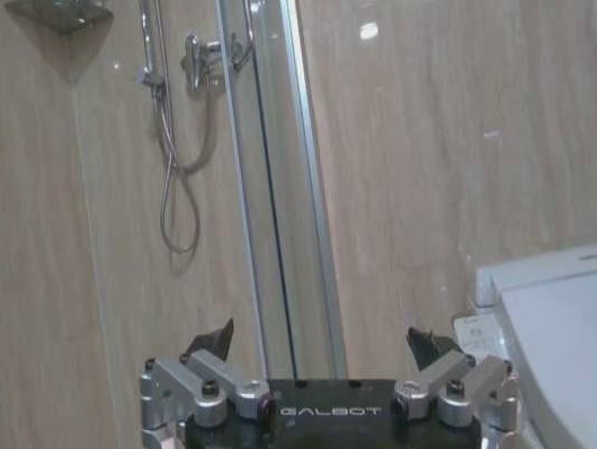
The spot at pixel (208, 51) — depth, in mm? roughly 1147 millimetres
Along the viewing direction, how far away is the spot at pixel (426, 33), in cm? roughly 104.9 centimetres
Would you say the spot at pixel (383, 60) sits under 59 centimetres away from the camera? nope
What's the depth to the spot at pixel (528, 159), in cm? roughly 97.0 centimetres
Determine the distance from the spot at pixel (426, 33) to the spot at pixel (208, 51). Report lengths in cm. roughly 65.6 centimetres
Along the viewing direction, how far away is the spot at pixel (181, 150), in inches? roughly 47.6 inches
